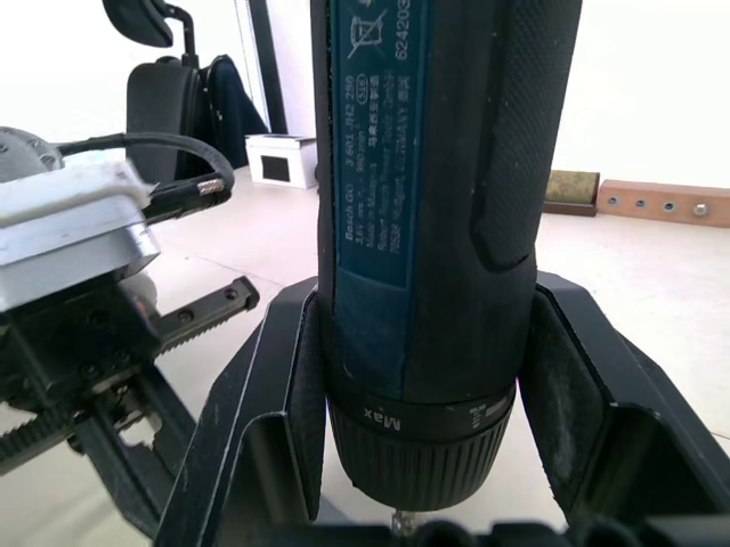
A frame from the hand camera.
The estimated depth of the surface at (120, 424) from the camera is 139 mm.
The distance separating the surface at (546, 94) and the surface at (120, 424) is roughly 146 mm.
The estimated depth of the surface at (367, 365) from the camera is 72 mm.
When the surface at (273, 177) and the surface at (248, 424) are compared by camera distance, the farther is the surface at (273, 177).
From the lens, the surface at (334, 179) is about 64 mm away.
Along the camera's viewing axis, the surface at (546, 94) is 58 mm out.
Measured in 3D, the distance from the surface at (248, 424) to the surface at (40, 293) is 62 mm.
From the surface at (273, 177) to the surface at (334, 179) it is 733 mm.
